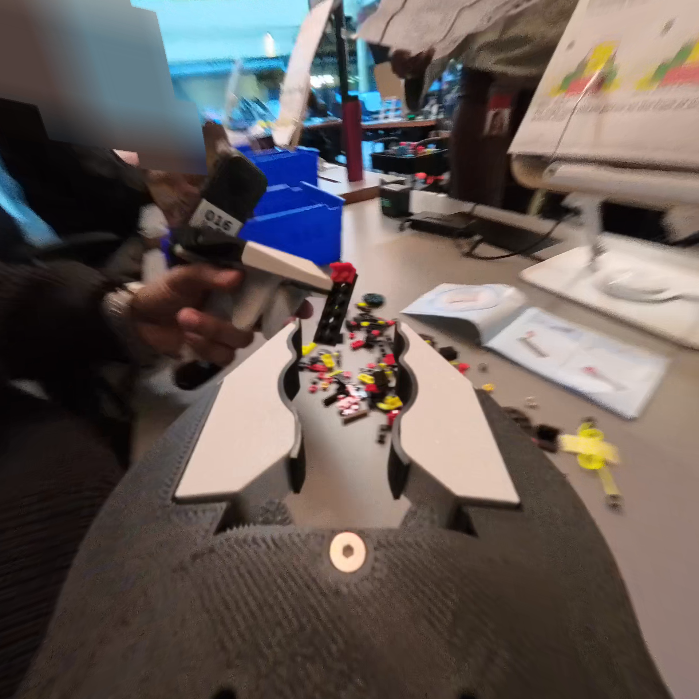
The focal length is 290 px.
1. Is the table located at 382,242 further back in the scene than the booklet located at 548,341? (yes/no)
yes
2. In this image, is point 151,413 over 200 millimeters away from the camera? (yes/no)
yes
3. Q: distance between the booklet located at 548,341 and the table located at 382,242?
About 37.4 centimeters.
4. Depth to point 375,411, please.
I'd say 27.2 centimeters.
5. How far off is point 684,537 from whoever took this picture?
That's 17.9 centimeters.
